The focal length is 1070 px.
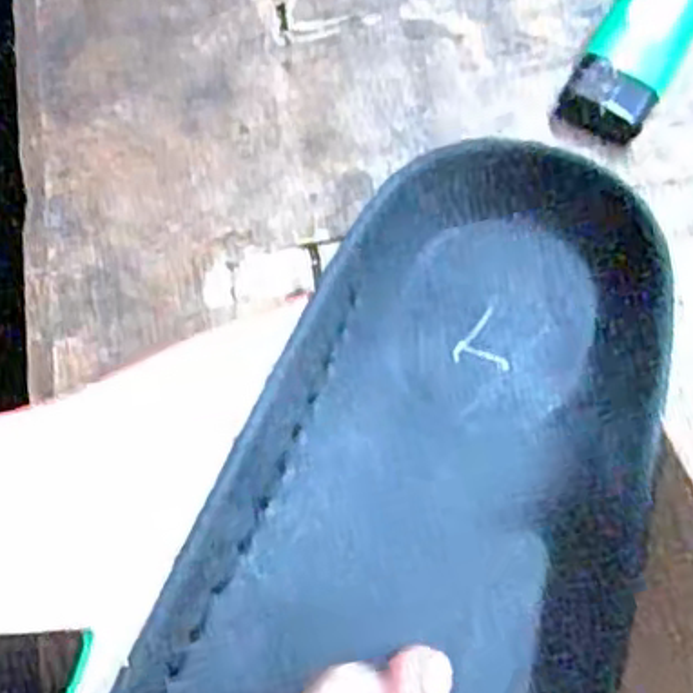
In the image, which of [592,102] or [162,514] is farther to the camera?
[592,102]

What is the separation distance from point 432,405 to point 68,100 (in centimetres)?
13.6

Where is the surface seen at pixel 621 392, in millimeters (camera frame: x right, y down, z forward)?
(60, 10, 232)

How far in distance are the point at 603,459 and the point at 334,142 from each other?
11.3 cm

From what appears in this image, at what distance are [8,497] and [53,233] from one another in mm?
112

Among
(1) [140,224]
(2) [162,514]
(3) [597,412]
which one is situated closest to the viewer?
(2) [162,514]

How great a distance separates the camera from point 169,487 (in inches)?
8.12

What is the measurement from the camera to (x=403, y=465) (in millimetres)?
235

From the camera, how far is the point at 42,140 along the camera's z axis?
28.7 cm

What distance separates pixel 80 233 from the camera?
27.3cm

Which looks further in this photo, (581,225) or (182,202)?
(182,202)

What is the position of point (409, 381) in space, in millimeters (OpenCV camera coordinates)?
(14, 8, 241)

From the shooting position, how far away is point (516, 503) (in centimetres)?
23.4

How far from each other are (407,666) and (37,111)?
180mm

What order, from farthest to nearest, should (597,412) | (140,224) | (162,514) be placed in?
(140,224)
(597,412)
(162,514)

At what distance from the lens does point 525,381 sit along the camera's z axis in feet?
0.791

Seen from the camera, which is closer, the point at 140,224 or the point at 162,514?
the point at 162,514

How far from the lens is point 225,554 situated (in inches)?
8.52

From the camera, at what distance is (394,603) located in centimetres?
22.5

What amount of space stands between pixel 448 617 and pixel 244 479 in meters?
0.052

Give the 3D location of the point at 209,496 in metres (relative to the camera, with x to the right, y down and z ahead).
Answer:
(-0.028, 0.030, 0.215)

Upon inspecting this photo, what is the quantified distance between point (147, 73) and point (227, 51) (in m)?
0.023

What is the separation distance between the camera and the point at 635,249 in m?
0.238
